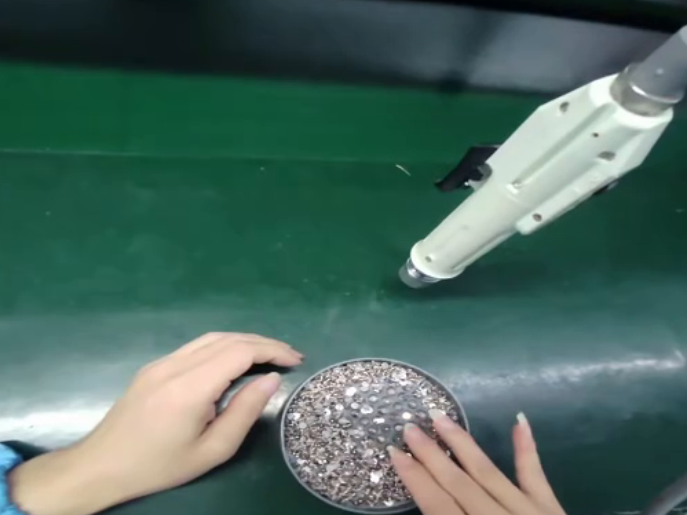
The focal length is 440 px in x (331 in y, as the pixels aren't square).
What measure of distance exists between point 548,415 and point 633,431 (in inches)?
2.86

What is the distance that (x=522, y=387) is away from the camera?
304 millimetres

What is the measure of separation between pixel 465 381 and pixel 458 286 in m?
0.099

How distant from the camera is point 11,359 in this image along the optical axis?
0.238m

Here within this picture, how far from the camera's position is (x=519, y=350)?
0.322 m

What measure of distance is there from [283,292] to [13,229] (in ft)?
0.593

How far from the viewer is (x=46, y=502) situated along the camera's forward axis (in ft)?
0.536

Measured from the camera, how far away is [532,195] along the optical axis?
189 mm

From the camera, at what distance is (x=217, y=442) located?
0.193 m

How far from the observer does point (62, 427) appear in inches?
8.80

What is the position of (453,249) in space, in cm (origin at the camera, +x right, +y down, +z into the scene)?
(5.9, -0.4, 24.1)

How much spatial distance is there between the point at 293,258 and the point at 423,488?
213 millimetres

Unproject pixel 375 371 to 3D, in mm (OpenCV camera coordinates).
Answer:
(21, 98, 270)

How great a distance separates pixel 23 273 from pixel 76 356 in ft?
0.256

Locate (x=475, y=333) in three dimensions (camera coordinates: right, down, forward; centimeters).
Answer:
(10.0, 7.7, 32.2)

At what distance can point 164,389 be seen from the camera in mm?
190

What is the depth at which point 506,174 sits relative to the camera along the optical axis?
0.636 feet

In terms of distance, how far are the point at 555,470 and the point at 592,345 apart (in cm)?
13.1
